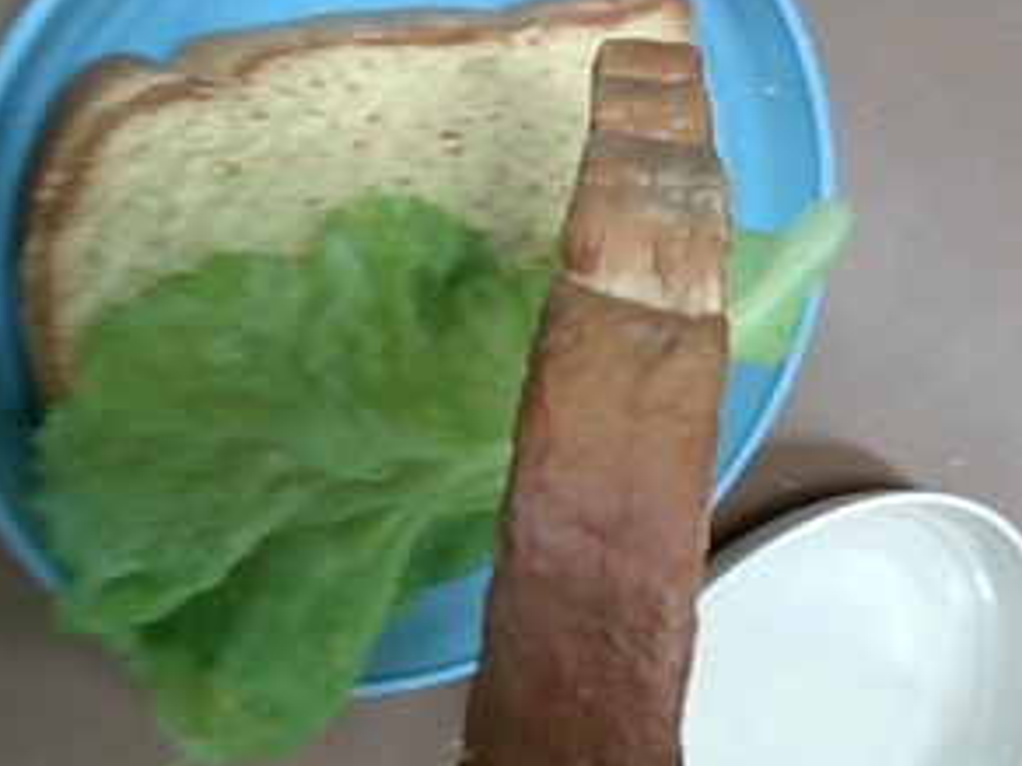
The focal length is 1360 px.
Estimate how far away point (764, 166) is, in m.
0.328
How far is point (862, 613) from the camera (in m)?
0.433
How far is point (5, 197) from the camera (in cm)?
24.1
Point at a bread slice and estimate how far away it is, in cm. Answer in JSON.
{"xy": [603, 533], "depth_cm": 11.3}
